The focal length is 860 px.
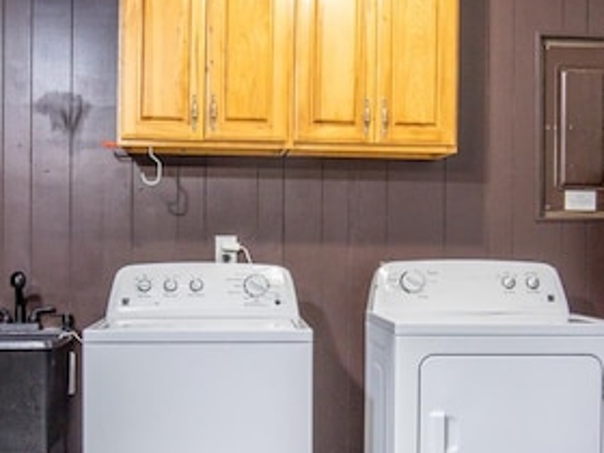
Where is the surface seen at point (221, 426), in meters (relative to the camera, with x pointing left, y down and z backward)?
(0.23, 0.58, -2.50)

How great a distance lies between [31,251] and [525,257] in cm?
190

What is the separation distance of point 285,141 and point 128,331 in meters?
0.94

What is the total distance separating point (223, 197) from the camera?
3.31 meters

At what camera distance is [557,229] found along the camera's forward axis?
340 cm

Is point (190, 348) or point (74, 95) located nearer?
point (190, 348)

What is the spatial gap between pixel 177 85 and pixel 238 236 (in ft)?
2.08

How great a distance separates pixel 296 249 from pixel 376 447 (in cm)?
84

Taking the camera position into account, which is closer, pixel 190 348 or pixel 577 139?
pixel 190 348

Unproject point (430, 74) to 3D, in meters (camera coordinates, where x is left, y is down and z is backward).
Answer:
(-0.46, -0.54, -3.07)

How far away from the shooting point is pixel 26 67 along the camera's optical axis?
328 centimetres

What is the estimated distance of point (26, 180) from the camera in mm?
3274

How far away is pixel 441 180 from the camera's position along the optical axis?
338cm

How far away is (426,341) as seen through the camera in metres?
2.58

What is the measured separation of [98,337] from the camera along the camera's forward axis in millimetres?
2482

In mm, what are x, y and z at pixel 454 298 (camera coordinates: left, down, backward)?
(-543, 258, -3058)

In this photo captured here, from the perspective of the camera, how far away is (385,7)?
306 cm

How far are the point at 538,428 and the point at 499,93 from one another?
1401 millimetres

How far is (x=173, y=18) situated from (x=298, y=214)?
0.86 m

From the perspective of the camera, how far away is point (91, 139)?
329 cm
